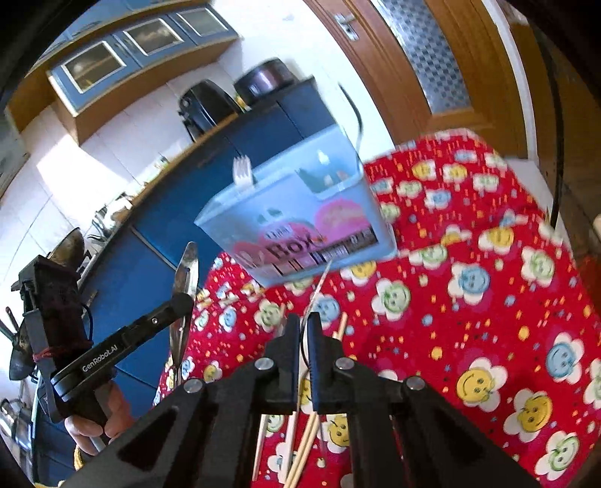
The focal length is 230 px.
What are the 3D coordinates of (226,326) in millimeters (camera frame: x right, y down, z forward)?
(-106, 92, 306)

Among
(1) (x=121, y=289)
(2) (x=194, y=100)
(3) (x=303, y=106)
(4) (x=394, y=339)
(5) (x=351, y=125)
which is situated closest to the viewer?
(4) (x=394, y=339)

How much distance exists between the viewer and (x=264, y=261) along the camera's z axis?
27.0 cm

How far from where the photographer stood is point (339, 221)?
21.5 centimetres

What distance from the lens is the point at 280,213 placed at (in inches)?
8.38

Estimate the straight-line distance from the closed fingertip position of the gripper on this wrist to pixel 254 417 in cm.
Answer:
7.5

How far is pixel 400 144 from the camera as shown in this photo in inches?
45.81

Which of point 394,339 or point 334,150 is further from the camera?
point 334,150

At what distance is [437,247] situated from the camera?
198 mm

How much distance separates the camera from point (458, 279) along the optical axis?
0.164 meters

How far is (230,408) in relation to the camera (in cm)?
5.6

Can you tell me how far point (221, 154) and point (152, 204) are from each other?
0.309 m

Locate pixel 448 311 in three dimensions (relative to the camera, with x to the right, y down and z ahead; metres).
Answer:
(0.119, 0.041, 0.157)

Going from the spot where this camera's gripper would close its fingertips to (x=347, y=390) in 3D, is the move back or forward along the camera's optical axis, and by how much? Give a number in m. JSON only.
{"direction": "back", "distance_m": 0.059}

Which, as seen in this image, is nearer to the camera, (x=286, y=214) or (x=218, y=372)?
(x=286, y=214)

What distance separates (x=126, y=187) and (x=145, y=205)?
0.550 meters

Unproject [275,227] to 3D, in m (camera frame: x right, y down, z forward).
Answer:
(-0.025, -0.033, 0.225)

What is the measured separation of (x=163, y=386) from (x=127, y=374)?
1.160 feet

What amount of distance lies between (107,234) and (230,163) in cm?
64.7

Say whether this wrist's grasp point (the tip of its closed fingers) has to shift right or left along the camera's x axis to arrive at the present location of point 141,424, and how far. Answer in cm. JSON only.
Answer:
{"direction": "left", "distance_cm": 4.8}

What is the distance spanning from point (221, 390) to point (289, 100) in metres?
1.231

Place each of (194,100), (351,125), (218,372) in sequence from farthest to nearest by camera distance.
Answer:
(351,125) > (194,100) > (218,372)

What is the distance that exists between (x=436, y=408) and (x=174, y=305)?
0.637 feet

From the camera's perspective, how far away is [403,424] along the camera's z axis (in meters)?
0.056

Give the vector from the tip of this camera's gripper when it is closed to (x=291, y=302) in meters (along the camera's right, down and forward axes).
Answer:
(-0.013, 0.012, 0.134)

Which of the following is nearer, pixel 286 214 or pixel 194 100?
pixel 286 214

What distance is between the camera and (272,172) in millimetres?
251
